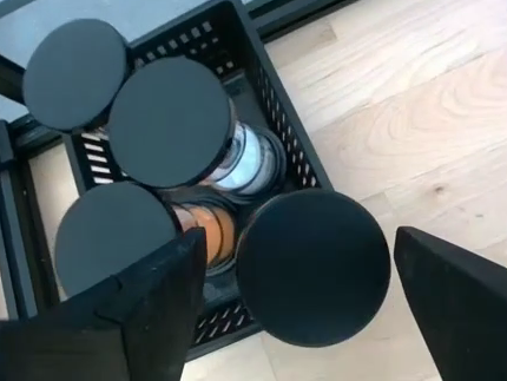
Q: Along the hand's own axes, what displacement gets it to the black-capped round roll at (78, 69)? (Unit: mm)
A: 84 mm to the left, 43 mm up, 59 mm forward
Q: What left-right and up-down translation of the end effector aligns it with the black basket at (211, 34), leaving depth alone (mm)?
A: 39 mm to the left, 55 mm up
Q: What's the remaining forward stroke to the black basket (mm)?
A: 125 mm
